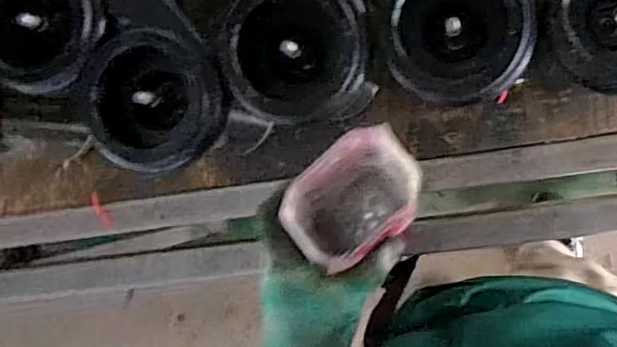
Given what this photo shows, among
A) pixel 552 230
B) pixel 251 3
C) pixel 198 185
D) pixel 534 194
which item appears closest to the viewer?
pixel 251 3

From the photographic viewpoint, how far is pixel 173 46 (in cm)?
49.7

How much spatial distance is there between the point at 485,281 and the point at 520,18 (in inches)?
8.89

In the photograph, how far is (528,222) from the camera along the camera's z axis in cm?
59.0

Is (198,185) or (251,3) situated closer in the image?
(251,3)

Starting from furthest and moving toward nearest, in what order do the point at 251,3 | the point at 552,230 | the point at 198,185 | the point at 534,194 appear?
the point at 534,194 > the point at 198,185 > the point at 552,230 > the point at 251,3

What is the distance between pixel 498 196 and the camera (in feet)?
4.156

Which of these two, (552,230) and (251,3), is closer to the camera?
(251,3)

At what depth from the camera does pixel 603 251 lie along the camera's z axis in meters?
1.245

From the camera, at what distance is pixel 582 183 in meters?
1.188

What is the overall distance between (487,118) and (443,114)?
4.6 centimetres

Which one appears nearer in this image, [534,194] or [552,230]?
[552,230]

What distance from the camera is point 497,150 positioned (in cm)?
58.6

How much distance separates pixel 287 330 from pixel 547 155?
0.332 m

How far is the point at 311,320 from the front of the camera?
43.8 cm

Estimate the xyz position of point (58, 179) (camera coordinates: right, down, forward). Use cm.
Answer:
(-28.8, 0.6, 74.1)

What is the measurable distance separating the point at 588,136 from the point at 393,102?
20.8 cm

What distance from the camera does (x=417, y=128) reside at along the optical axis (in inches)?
24.07

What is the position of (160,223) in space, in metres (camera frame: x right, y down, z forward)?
(-0.176, 0.061, 0.756)

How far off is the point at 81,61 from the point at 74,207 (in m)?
0.277

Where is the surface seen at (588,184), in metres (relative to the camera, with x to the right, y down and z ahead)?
(0.610, 0.025, 1.181)

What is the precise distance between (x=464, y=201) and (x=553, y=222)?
27.73 inches

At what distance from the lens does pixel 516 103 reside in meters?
0.572
